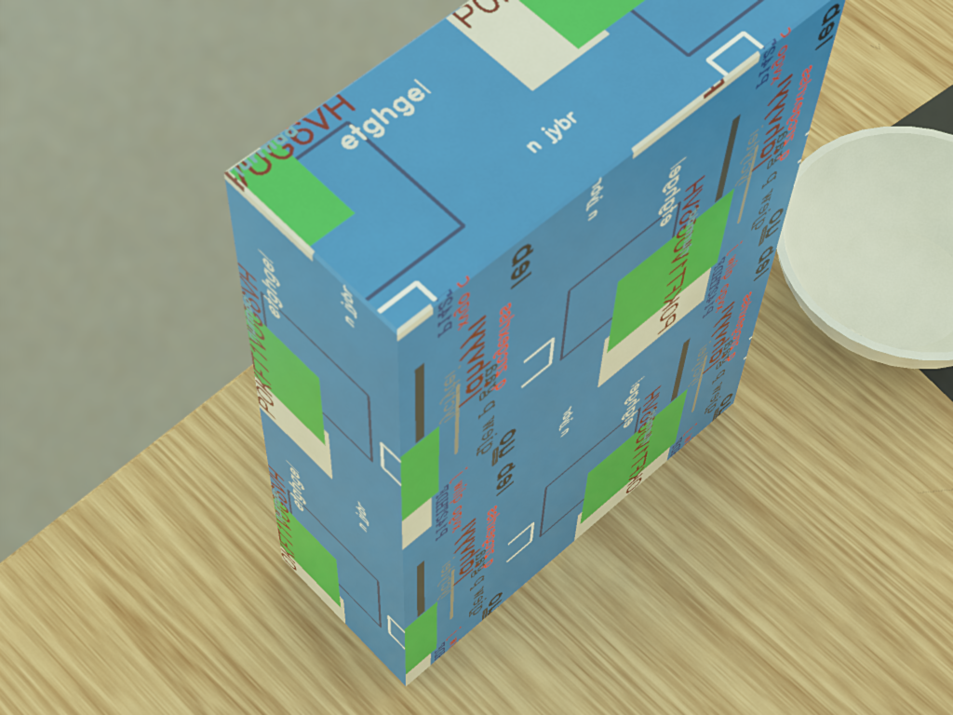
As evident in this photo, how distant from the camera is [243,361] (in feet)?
4.500

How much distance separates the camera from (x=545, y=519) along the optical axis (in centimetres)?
59.8

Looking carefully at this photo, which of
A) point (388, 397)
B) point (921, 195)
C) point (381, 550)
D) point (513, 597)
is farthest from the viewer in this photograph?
point (921, 195)

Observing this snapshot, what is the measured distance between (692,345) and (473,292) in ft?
0.530

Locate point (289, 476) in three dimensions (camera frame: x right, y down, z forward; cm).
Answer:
(-5.5, 3.5, 56.4)

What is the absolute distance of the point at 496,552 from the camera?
58.4 centimetres

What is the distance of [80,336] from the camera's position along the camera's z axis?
1188 millimetres

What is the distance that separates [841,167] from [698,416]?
113 millimetres

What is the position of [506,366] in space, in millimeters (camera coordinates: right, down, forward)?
(8, 2, 487)

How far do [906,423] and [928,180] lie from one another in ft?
0.305

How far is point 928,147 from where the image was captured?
0.687 meters

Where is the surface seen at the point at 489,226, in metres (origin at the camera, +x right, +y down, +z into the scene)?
(0.003, -0.030, 0.442)

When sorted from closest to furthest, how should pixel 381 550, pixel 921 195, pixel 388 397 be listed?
pixel 388 397 → pixel 381 550 → pixel 921 195

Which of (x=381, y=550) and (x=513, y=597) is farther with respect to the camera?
(x=513, y=597)

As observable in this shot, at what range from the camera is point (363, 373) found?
460mm

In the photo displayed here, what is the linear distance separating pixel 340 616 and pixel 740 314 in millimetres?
160

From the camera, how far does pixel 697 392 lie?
62.5 cm

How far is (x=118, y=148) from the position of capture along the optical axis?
108.7 cm

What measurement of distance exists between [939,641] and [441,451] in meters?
0.215

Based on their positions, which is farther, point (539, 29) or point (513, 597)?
point (513, 597)

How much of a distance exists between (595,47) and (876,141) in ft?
0.800

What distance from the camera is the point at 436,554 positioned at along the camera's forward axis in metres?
0.545
